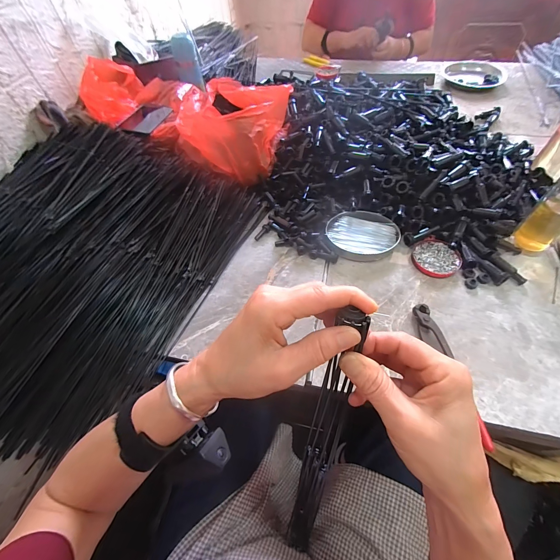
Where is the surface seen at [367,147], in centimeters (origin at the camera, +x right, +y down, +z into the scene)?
(18.3, -27.6, 57.5)

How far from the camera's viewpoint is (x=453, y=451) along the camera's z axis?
17.4cm

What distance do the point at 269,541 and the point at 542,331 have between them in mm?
526

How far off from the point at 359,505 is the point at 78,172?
76.1 centimetres

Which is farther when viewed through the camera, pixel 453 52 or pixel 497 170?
pixel 453 52

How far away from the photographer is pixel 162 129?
64.9 cm

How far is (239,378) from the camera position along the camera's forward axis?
0.192 m

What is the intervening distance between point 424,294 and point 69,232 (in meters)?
0.623

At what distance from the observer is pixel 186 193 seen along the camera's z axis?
541 mm

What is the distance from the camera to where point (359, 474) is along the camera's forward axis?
478 mm

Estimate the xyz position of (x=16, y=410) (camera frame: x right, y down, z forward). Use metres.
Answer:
(-0.346, 0.171, 0.362)

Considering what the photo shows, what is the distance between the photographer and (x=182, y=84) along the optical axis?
756mm

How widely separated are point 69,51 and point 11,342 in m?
0.682

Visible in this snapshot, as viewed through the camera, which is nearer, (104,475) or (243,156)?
(104,475)

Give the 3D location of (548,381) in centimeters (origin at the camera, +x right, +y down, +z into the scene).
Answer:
(37.5, 14.2, 38.4)

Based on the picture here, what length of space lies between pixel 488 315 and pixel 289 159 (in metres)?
0.486

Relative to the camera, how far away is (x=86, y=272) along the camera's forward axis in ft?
1.487

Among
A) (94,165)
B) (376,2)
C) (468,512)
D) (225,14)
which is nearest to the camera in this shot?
(468,512)

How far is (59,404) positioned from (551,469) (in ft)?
2.522

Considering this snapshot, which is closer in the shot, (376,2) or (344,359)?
(344,359)

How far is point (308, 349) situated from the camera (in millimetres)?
191

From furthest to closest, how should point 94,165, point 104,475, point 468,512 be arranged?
point 94,165, point 104,475, point 468,512

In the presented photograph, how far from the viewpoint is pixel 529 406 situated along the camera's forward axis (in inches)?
14.54
